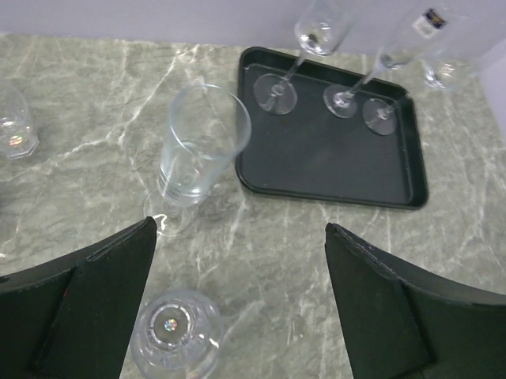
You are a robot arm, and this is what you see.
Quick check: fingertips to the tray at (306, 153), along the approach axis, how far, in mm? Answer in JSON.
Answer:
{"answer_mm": 277}
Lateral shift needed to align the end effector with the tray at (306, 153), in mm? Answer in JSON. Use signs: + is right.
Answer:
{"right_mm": 88}
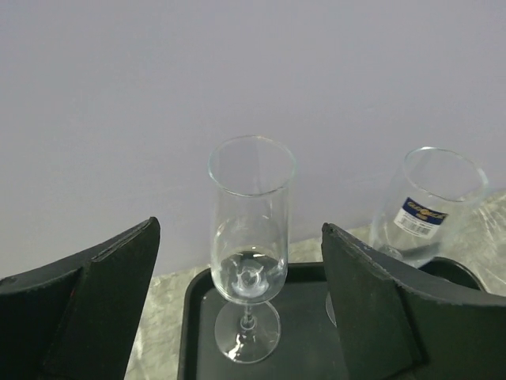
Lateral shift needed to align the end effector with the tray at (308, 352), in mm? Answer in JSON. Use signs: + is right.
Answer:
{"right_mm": 66}
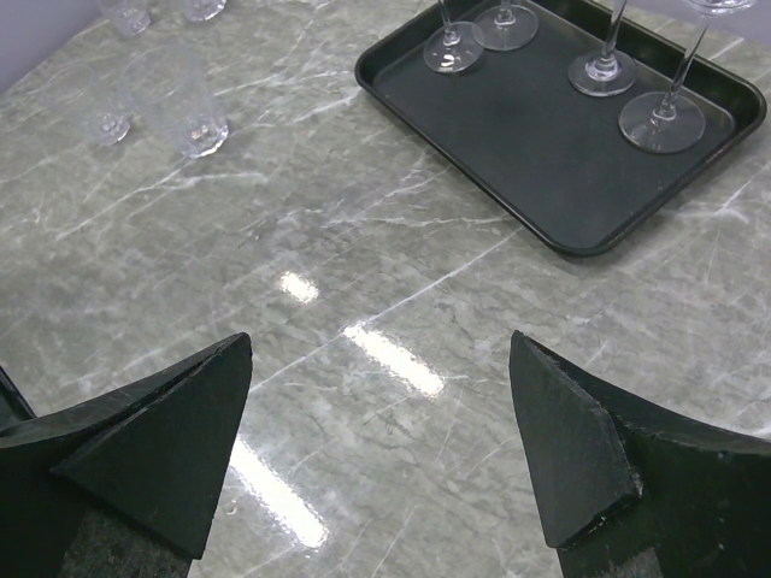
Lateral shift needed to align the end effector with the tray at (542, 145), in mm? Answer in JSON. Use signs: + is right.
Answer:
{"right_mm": 145}
